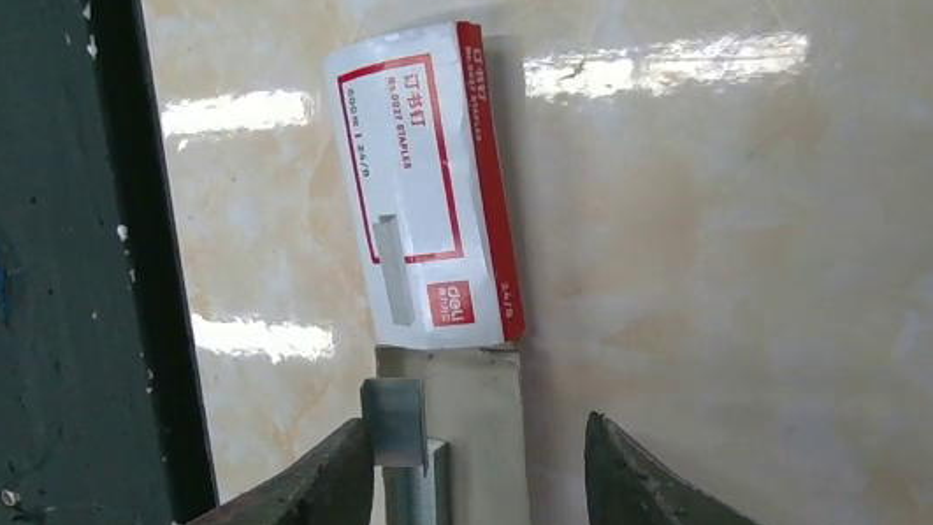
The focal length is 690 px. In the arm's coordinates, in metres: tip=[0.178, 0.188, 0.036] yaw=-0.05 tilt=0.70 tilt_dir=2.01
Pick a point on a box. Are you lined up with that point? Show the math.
Box: pixel (410, 92)
Going straight down, the gripper lands at: (521, 396)
Gap right in the image: about -0.020 m
Gap up in the image: about 0.071 m
Image right, in the arm's axes = (cos(yaw), sin(yaw)) = (cos(-0.05), sin(-0.05)) = (0.999, -0.050)
Image up, in the arm's axes = (-sin(yaw), cos(yaw)) = (0.050, 0.999)
Move = gap right * image right + gap up * image up = -0.020 * (0.999, -0.050) + 0.071 * (0.050, 0.999) = (-0.016, 0.072) m
New position = tip + move = (0.178, 0.188) + (-0.016, 0.072) = (0.162, 0.260) m
Length of the move = sqrt((-0.016)^2 + 0.072^2) = 0.074 m
Lined up (within 0.02 m)? 0.074 >= 0.02, so no
